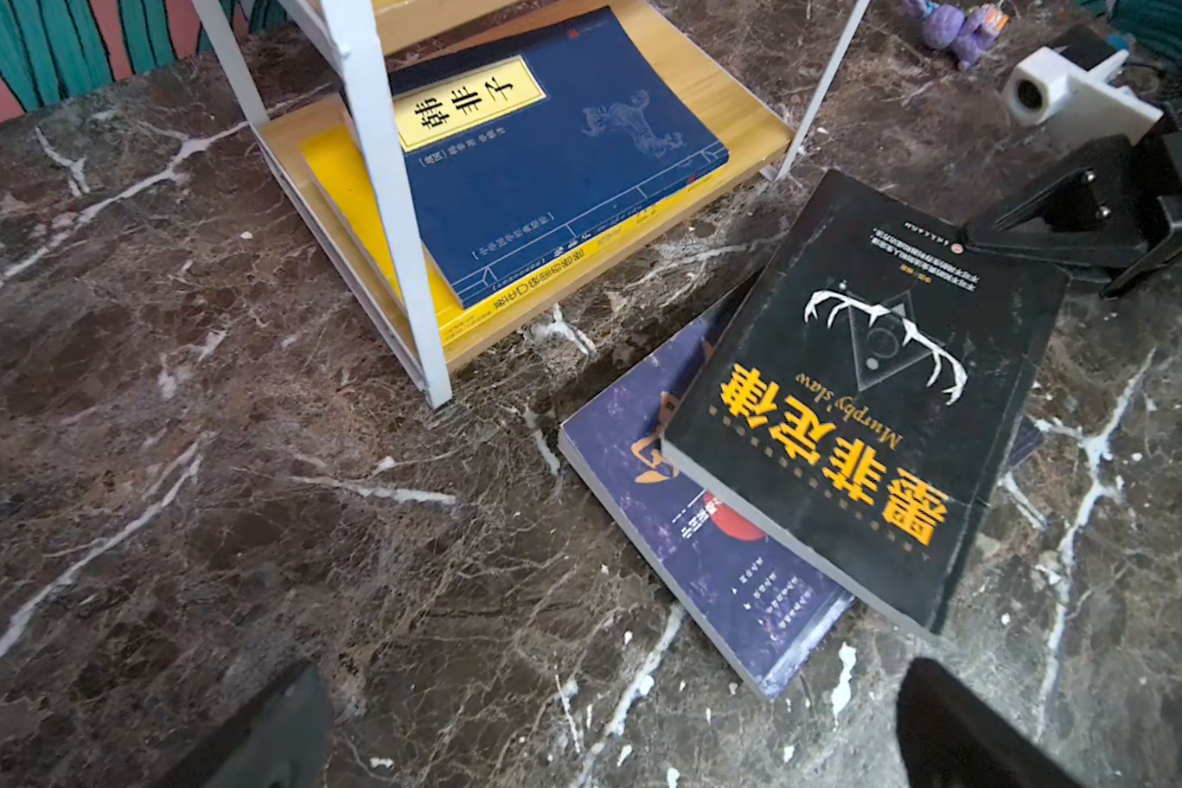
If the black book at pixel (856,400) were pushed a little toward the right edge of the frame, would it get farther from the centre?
yes
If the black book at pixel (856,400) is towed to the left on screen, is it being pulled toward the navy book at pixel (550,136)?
yes
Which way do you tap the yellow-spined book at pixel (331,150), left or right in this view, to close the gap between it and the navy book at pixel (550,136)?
right
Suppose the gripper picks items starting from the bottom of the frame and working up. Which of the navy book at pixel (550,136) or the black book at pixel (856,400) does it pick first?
the black book
